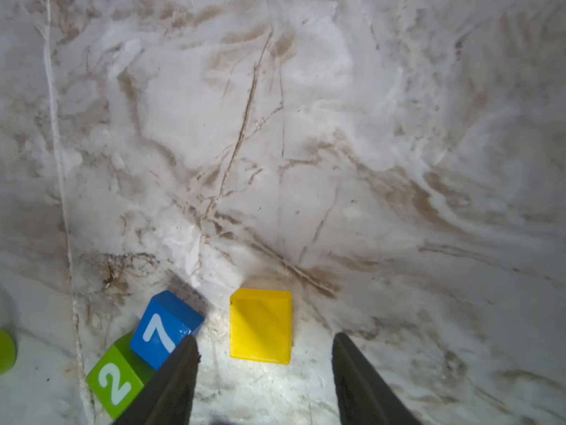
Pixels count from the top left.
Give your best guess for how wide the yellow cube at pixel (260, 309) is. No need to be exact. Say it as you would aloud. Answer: Three centimetres
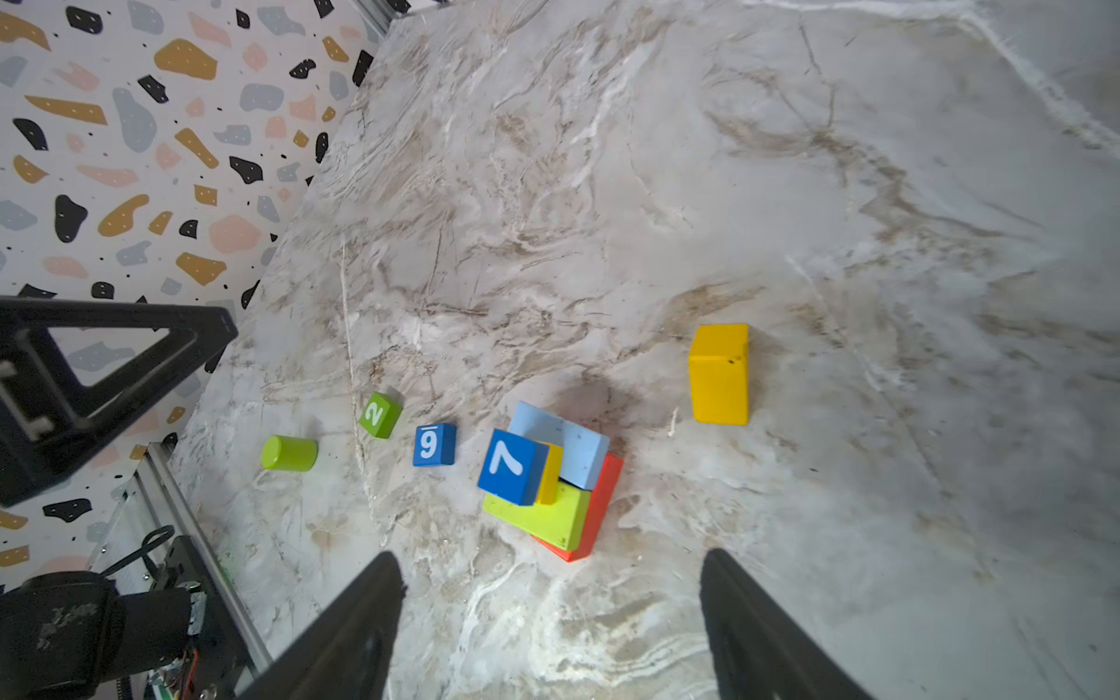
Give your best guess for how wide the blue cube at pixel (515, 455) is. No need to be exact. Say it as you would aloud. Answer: Three centimetres
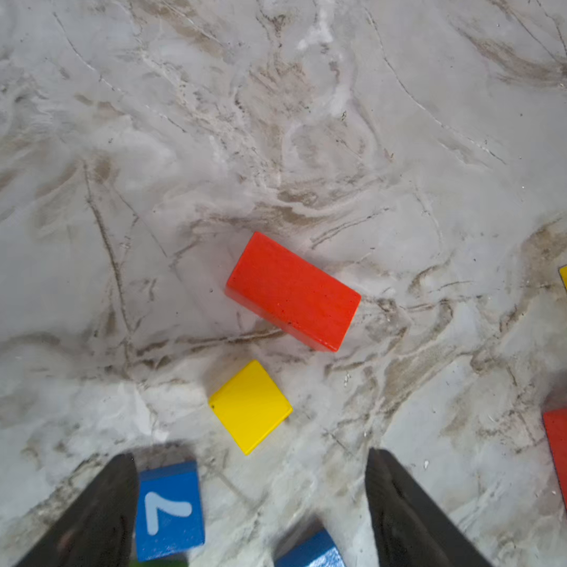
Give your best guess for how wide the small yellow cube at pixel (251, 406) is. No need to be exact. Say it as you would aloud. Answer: Three centimetres
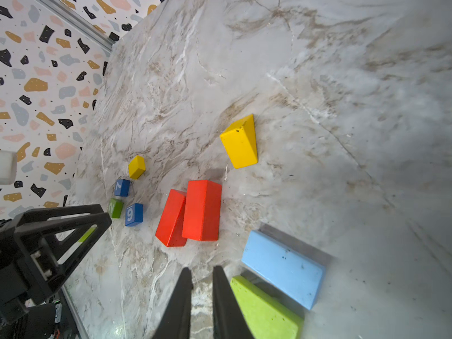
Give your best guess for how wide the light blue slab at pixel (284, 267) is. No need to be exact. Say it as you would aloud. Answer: Three centimetres
